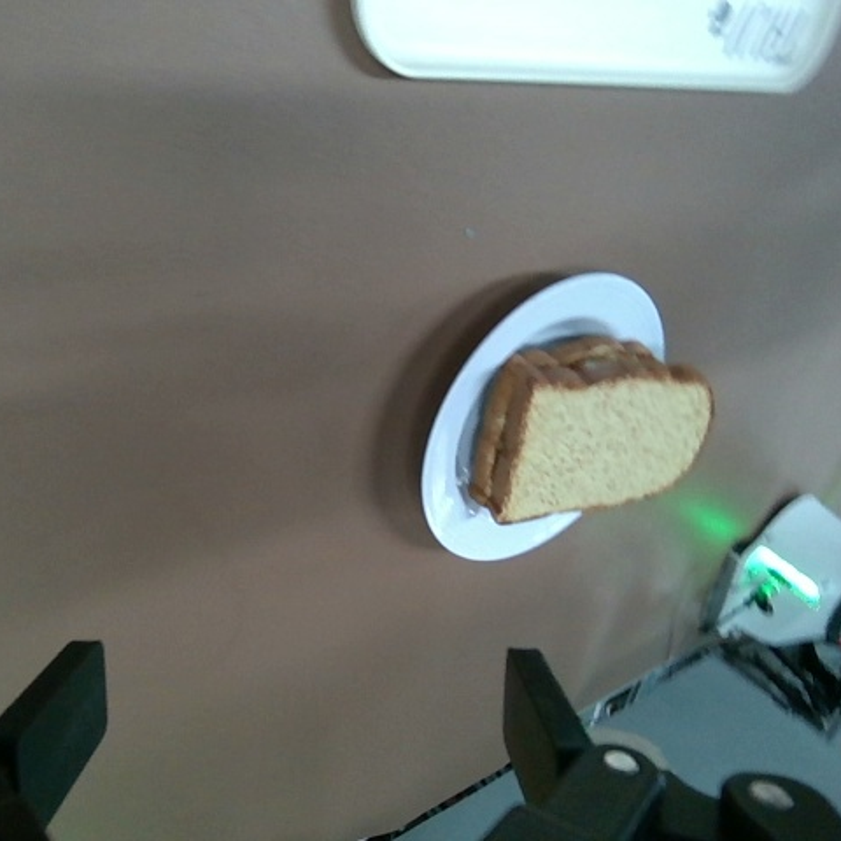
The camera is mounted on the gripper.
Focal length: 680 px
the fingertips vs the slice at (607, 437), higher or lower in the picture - Lower
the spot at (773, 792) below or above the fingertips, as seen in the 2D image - Below
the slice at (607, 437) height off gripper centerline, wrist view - Up by 3.3 centimeters
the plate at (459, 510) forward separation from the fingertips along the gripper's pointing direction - 30.1 centimeters
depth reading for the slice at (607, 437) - 43.3 centimeters
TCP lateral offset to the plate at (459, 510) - Right by 8.6 centimeters
